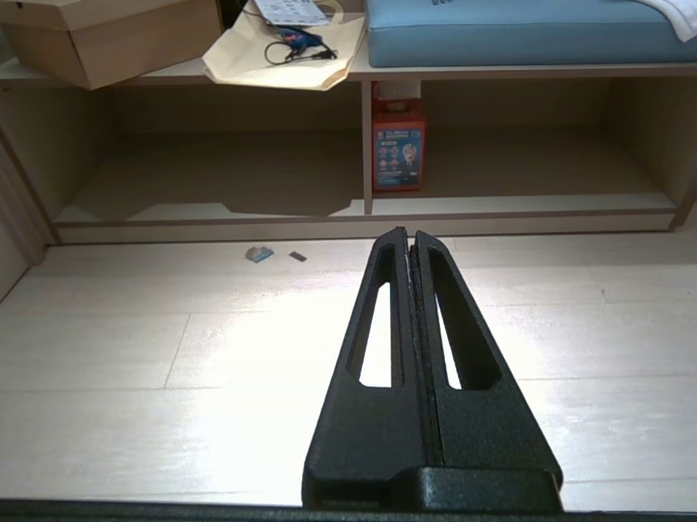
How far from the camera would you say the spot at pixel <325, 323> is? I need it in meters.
1.007 m.
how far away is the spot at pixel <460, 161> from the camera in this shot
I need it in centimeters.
135.8 cm.
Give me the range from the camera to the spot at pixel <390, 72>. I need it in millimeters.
959 mm.
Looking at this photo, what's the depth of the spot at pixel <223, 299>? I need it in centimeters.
107.8 cm.
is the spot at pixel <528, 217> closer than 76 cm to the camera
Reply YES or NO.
NO.
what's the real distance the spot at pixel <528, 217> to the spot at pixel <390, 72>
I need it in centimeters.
50.6 cm.
